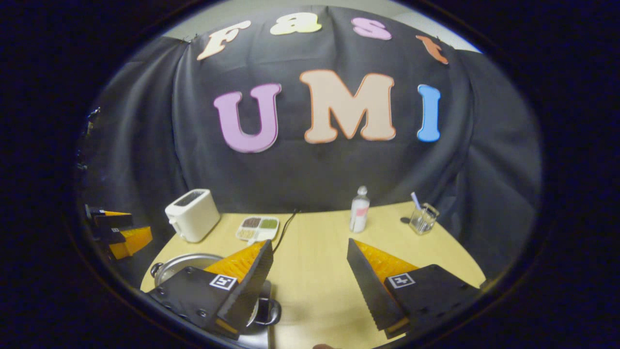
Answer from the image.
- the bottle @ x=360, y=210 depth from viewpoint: 19.2 in
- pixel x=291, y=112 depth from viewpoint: 20.0 in
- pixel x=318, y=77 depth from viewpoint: 17.7 in
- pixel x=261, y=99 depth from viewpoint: 19.0 in
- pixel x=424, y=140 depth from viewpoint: 21.4 in
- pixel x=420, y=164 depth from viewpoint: 23.6 in
